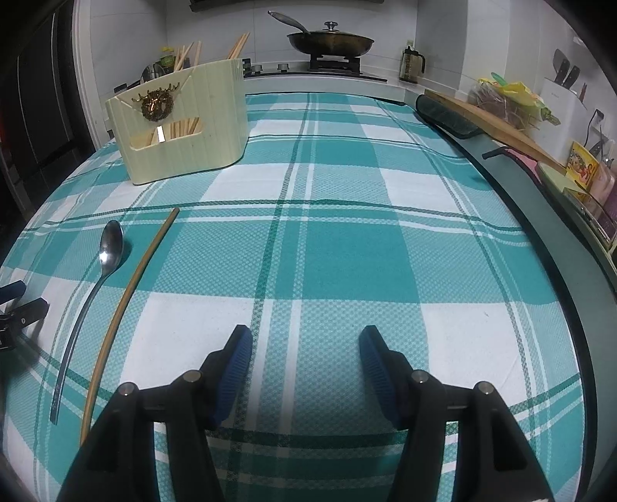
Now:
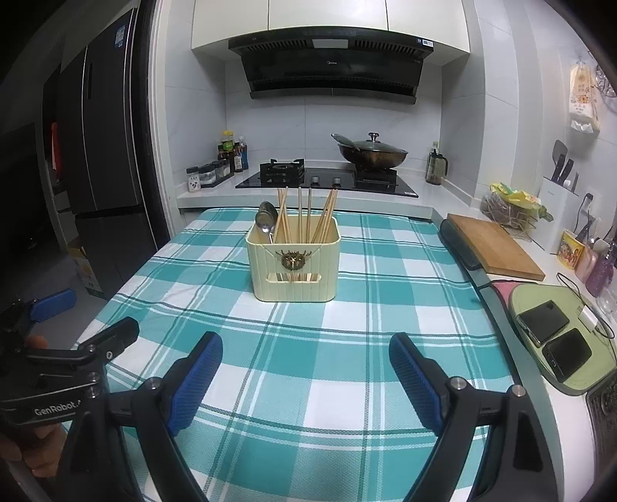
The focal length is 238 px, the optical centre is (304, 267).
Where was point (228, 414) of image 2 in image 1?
[46, 360]
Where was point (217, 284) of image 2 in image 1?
[101, 182]
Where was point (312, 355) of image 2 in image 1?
[168, 246]
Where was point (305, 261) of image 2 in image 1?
[173, 101]
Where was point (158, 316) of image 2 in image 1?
[38, 238]
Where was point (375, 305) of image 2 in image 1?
[305, 165]
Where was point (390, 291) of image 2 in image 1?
[335, 150]
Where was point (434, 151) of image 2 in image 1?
[408, 48]
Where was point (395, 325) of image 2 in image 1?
[339, 191]
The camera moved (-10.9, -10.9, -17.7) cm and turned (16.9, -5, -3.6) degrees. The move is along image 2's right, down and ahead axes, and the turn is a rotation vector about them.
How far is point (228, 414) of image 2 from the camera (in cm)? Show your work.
In image 1: (46, 360)
Lens distortion: too large to triangulate
Estimated depth ~ 26.2 cm
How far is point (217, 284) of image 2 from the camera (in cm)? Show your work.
In image 1: (101, 182)
Lens distortion: too large to triangulate
Estimated depth ~ 49.9 cm
